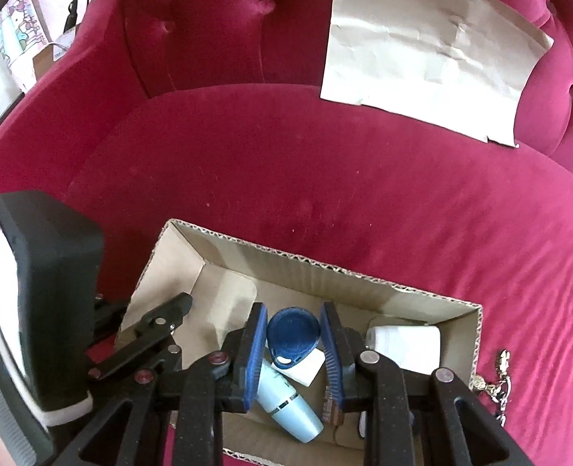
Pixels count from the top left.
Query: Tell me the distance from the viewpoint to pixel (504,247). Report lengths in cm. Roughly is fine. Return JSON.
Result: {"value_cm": 18}
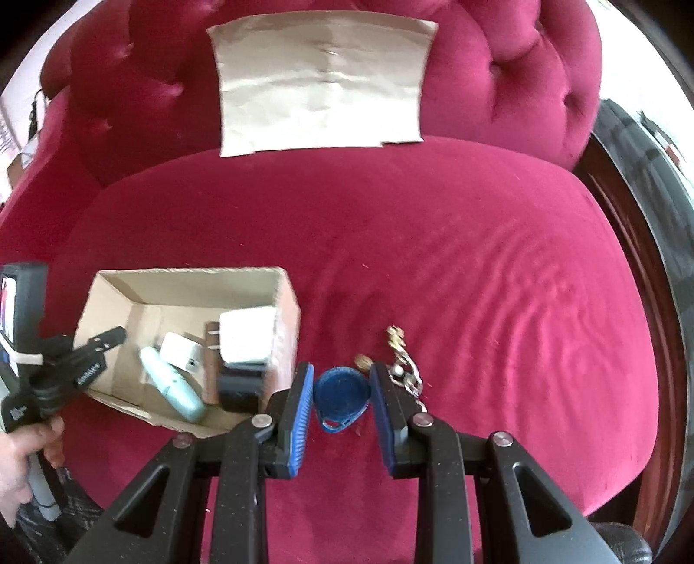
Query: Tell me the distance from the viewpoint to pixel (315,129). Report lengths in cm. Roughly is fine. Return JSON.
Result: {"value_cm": 33}
